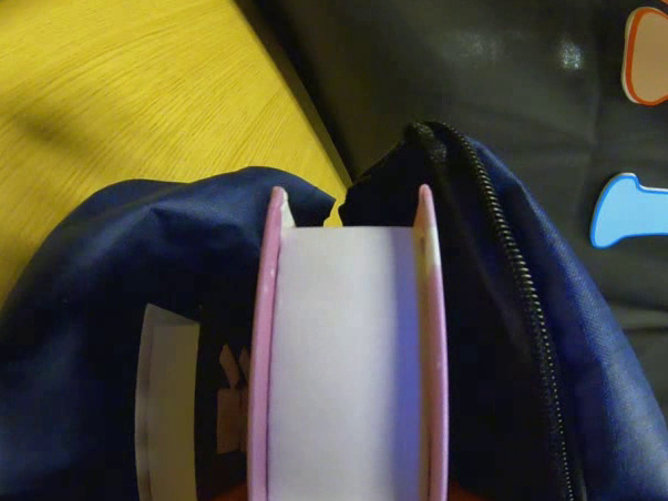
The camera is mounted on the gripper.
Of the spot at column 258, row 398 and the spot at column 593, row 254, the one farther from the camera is the spot at column 593, row 254.
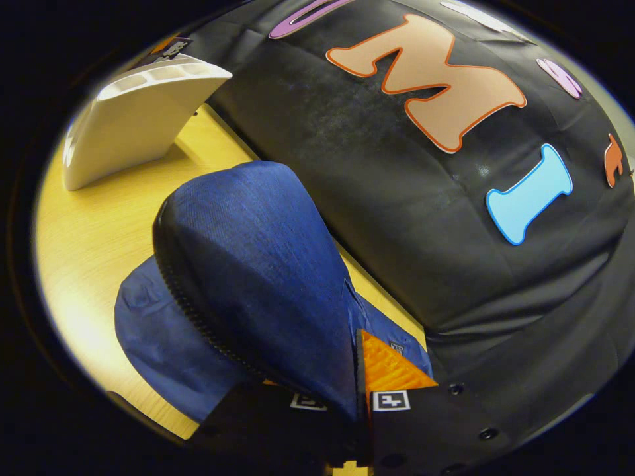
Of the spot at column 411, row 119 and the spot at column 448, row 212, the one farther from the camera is the spot at column 448, row 212.
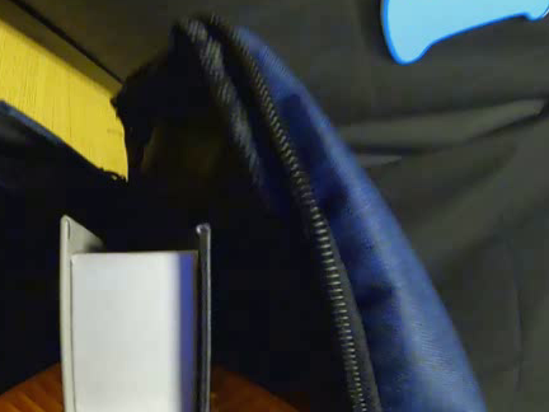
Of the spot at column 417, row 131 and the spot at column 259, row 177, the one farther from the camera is the spot at column 417, row 131.
